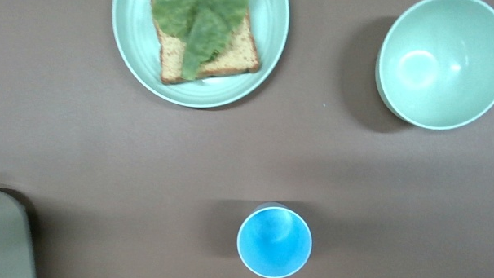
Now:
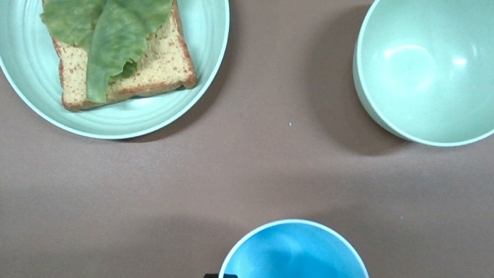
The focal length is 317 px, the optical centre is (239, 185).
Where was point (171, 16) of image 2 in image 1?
[245, 18]
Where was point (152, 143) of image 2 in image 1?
[220, 112]
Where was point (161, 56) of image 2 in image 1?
[235, 48]
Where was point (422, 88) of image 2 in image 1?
[426, 84]
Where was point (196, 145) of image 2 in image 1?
[253, 115]
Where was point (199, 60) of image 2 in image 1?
[261, 52]
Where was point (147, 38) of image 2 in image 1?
[228, 35]
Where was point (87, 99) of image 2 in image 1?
[181, 76]
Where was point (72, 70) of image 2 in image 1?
[169, 54]
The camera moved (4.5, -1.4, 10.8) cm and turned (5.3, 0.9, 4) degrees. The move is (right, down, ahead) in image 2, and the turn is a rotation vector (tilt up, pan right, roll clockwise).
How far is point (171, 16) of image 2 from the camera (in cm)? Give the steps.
In image 1: (245, 18)
Lens distortion: small
Without the rotation = (245, 18) rotated by (-5.3, -0.9, -4) degrees = (230, 54)
Parallax in x = 230 - 171 = 59 px
Pixels from centre = 230 - 239 = -9 px
Depth = (focal length * move right - pixels from centre * move ahead) / parallax = (317 * 4.5 - (-9) * 10.8) / 59 = (1426.5 - (-97.2)) / 59 = 1523.7 / 59 = 25.8 cm
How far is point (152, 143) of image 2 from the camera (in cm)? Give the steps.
In image 1: (220, 112)
Lens distortion: small
Without the rotation = (220, 112) rotated by (-5.3, -0.9, -4) degrees = (211, 144)
Parallax in x = 211 - 152 = 59 px
Pixels from centre = 211 - 239 = -28 px
Depth = (focal length * move right - pixels from centre * move ahead) / parallax = (317 * 4.5 - (-28) * 10.8) / 59 = (1426.5 - (-302.4)) / 59 = 1728.9 / 59 = 29.3 cm
